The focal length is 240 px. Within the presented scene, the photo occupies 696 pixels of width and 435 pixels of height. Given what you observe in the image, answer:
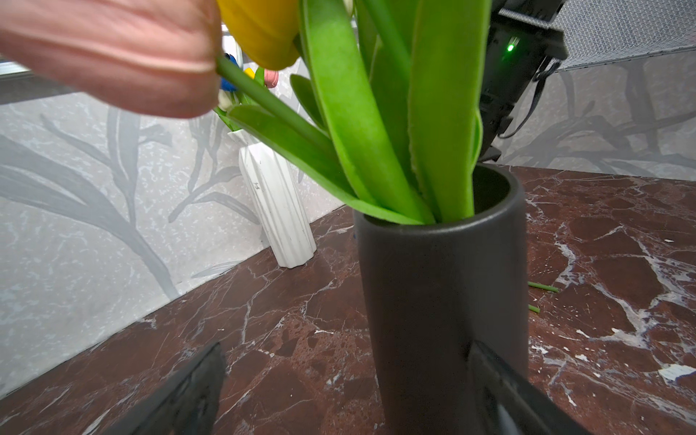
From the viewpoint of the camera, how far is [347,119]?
0.219 ft

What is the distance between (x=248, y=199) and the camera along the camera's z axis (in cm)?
55.6

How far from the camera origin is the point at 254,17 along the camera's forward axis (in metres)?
0.073

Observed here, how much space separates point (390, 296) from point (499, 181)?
6.6 centimetres

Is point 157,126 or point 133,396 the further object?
point 157,126

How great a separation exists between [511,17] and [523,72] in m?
0.045

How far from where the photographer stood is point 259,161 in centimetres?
38.1

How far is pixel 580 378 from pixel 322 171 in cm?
29.7

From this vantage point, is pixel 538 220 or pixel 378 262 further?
pixel 538 220

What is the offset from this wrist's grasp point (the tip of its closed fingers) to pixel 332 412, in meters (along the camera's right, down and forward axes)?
(-0.013, 0.131, 0.148)

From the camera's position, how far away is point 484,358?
3.23 inches

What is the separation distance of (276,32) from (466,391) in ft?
0.463

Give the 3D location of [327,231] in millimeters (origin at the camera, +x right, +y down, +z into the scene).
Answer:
(-45, 32, 554)

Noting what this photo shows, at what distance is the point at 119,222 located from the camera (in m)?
0.432

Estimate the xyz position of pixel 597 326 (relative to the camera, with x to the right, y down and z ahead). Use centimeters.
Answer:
(25.9, 10.6, 25.1)

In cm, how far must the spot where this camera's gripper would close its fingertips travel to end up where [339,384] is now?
20.7

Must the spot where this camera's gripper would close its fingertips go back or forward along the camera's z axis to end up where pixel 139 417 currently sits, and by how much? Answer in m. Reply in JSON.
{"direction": "back", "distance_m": 0.033}

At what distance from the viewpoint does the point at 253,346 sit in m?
0.332

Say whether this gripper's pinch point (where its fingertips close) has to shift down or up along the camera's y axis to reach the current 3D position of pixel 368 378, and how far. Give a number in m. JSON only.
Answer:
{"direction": "down", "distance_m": 0.111}

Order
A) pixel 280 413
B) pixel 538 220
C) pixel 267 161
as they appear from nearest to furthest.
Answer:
pixel 280 413, pixel 267 161, pixel 538 220

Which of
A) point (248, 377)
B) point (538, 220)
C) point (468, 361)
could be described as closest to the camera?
point (468, 361)

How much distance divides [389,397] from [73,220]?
550 mm

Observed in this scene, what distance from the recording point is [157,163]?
44.6 centimetres

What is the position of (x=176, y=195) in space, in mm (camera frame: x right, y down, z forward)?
(-332, -38, 474)

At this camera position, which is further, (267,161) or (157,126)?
(157,126)

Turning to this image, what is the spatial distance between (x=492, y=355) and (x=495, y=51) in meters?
0.252

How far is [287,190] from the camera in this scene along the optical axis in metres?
0.414
